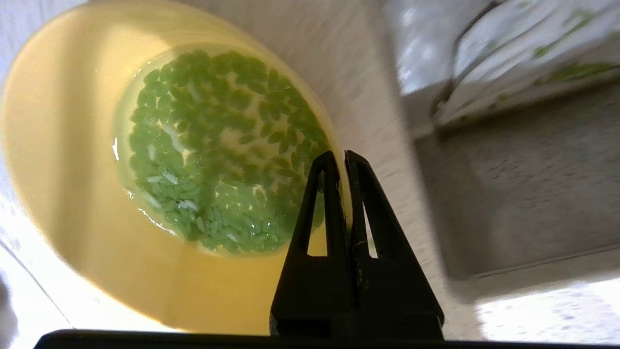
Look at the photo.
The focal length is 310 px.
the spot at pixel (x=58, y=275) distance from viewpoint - 20.4cm
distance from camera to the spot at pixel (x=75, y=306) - 21.4cm
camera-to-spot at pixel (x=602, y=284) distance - 16.6cm
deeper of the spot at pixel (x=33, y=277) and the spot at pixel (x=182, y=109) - The spot at pixel (x=33, y=277)
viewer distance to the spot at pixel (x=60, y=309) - 21.3cm
